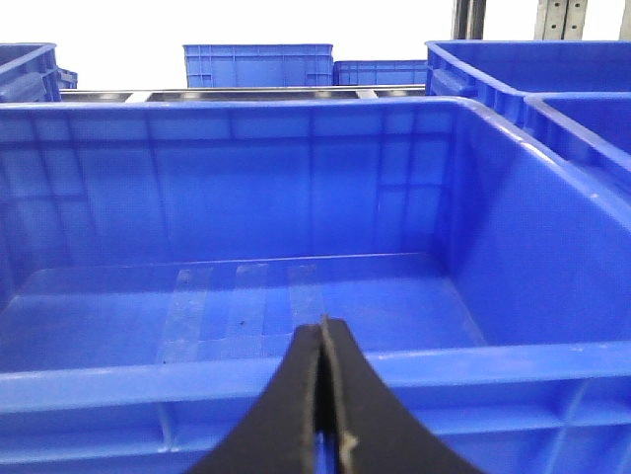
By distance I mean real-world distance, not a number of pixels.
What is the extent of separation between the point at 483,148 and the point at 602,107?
13.1 centimetres

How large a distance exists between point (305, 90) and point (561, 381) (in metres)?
0.884

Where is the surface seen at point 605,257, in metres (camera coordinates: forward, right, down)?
(0.238, 0.140, 0.015)

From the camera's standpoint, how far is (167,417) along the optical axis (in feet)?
0.483

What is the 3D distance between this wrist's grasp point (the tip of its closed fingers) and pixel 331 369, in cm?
2.7

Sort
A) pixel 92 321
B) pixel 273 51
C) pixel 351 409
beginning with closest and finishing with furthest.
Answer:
pixel 351 409 < pixel 92 321 < pixel 273 51

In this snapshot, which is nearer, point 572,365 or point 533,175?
point 572,365

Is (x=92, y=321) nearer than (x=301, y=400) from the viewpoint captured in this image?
No

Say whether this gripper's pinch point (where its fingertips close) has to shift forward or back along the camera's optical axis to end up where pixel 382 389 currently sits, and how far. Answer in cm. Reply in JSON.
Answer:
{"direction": "back", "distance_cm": 3.4}

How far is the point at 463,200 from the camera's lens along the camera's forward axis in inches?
15.96

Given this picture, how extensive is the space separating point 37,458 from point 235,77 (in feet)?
3.574

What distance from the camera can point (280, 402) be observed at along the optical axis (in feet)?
0.262

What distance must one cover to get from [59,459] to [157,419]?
35 millimetres

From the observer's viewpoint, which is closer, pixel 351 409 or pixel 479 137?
pixel 351 409

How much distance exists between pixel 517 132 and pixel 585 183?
8.1cm

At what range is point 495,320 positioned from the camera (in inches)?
14.02

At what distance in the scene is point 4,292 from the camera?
40.3 cm

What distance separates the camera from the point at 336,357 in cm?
9.4

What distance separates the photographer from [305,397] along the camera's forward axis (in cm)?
8.1

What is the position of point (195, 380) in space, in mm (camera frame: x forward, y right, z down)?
(144, -37, 45)

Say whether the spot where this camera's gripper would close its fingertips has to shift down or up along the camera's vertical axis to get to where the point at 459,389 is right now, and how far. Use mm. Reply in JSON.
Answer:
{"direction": "down", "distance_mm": 19}

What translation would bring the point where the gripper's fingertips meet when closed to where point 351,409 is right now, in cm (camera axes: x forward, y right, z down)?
(-4.0, 0.4, -0.3)

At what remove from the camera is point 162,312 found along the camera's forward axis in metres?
0.401

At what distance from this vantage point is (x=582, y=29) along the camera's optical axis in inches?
47.81

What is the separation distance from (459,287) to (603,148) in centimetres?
15.8

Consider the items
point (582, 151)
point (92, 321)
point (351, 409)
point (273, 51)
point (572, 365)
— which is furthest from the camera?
point (273, 51)

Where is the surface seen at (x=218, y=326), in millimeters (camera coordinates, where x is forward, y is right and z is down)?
(387, -81, 79)
